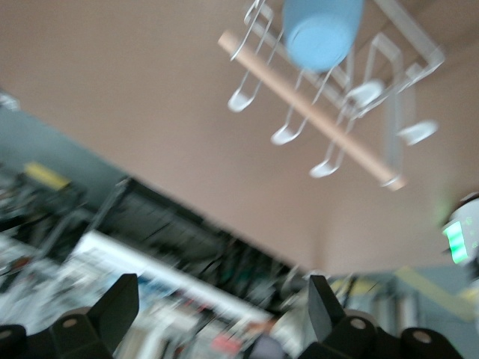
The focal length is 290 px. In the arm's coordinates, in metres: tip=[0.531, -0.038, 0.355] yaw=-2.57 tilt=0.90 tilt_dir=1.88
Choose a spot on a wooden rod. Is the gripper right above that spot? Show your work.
Wooden rod: at (310, 112)
Spot straight below the gripper: (289, 95)
Error right in the picture ≈ 0.022 m
Error up in the picture ≈ -0.015 m
Picture right, in the arm's axes = (cos(yaw), sin(yaw)) = (cos(-2.57), sin(-2.57)) = (-0.841, -0.541)
Picture up, in the arm's axes = (-sin(yaw), cos(yaw)) = (0.541, -0.841)
Move = error right × picture right + error up × picture up = 0.022 × (-0.841, -0.541) + (-0.015) × (0.541, -0.841) = (-0.027, 0.001) m
Target = tip + move = (0.531, -0.038) + (-0.027, 0.001) = (0.504, -0.037) m
Length of the move = √((-0.027)² + 0.001²) = 0.027 m
Lined up (within 0.02 m)? 0.027 ≥ 0.02, so no
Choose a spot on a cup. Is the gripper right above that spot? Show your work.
Cup: at (322, 34)
Spot straight below the gripper: (289, 95)
Error right in the picture ≈ 0.017 m
Error up in the picture ≈ 0.056 m
Picture right, in the arm's axes = (cos(yaw), sin(yaw)) = (cos(-2.57), sin(-2.57)) = (-0.841, -0.541)
Picture up, in the arm's axes = (-sin(yaw), cos(yaw)) = (0.541, -0.841)
Move = error right × picture right + error up × picture up = 0.017 × (-0.841, -0.541) + 0.056 × (0.541, -0.841) = (0.016, -0.056) m
Target = tip + move = (0.531, -0.038) + (0.016, -0.056) = (0.547, -0.094) m
Length of the move = √(0.016² + (-0.056)²) = 0.058 m
Lined up (within 0.02 m)? 0.058 ≥ 0.02, so no
